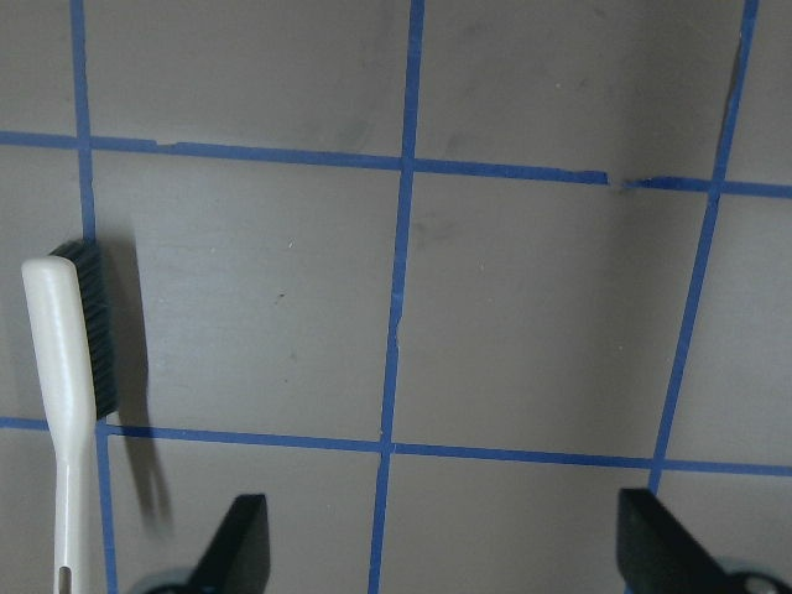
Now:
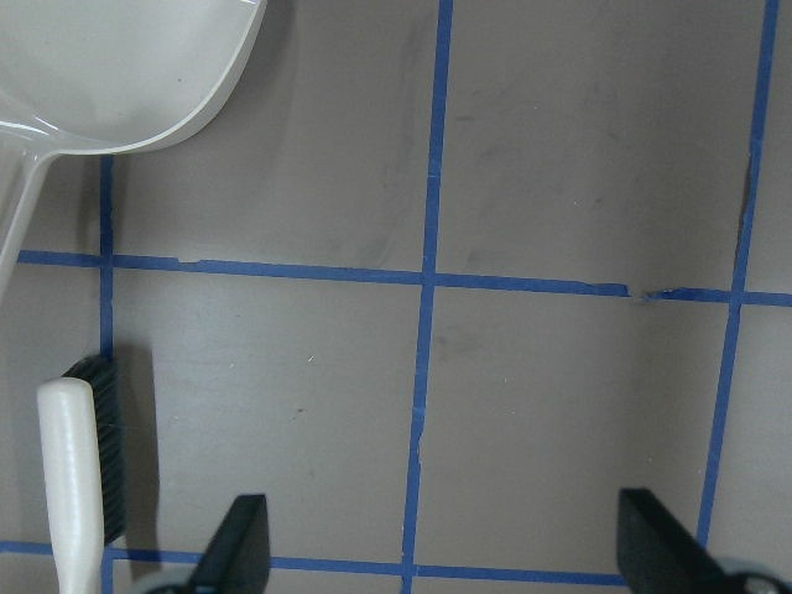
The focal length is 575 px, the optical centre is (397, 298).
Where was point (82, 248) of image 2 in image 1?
[58, 128]
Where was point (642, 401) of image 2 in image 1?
[617, 290]
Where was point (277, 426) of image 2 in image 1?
[260, 310]
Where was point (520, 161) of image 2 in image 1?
[503, 40]
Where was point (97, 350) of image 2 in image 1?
[80, 233]
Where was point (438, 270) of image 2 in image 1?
[417, 155]
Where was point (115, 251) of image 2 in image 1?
[92, 132]
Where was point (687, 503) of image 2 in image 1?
[654, 391]
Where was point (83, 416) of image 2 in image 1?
[68, 293]
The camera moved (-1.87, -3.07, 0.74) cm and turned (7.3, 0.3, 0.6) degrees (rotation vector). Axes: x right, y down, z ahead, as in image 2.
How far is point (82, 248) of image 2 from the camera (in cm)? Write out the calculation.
Match in image 1: (58, 128)
Lens distortion: small
Corrected for the turn = (58, 128) rotated by (-7.3, -0.3, -0.6) degrees = (62, 208)
Parallax in y = 208 - 248 = -40 px
Pixels from centre = 208 - 298 = -90 px
Depth = (focal length * move down - pixels from centre * move ahead) / parallax = (575 * (-3.07) - (-90) * 0.74) / (-40) = (-1765.25 - (-66.6)) / (-40) = -1698.65 / (-40) = 42.5 cm
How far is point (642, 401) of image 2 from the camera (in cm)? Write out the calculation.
Match in image 1: (617, 290)
Lens distortion: small
Corrected for the turn = (617, 290) rotated by (-7.3, -0.3, -0.6) degrees = (615, 361)
Parallax in y = 361 - 401 = -40 px
Pixels from centre = 361 - 298 = 63 px
Depth = (focal length * move down - pixels from centre * move ahead) / parallax = (575 * (-3.07) - 63 * 0.74) / (-40) = (-1765.25 - 46.62) / (-40) = -1811.87 / (-40) = 45.3 cm
